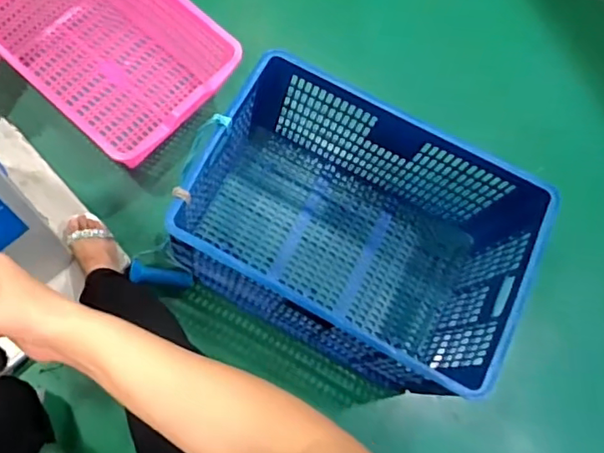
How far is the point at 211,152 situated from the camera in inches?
39.60

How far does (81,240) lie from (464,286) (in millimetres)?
745

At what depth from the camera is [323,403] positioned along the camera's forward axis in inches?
46.81

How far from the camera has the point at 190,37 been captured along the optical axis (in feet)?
4.06

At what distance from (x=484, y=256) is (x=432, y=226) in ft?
0.43

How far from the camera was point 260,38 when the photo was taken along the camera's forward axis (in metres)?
1.62

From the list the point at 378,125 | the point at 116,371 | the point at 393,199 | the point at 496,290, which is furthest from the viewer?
the point at 393,199

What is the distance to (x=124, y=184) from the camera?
3.861 ft

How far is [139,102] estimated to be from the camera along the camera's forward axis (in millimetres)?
1231

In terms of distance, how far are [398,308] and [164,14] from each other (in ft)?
2.68

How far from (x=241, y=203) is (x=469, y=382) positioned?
550 mm

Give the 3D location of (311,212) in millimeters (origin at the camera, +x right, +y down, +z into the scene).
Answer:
(16, -30, 1250)

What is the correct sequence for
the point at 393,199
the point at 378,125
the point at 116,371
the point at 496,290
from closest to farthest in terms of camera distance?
the point at 116,371, the point at 496,290, the point at 378,125, the point at 393,199

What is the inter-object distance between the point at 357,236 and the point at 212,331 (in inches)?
14.42

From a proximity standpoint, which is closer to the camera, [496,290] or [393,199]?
[496,290]

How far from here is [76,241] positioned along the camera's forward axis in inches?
41.23

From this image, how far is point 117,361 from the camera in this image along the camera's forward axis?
0.40 meters

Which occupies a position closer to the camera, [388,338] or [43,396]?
[43,396]

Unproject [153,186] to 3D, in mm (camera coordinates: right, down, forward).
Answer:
(-323, -86, 1207)

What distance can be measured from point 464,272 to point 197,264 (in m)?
0.53

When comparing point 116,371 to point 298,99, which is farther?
point 298,99

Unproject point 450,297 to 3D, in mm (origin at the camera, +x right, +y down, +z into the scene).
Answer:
(290, 140, 1198)

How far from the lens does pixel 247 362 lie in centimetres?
120.8
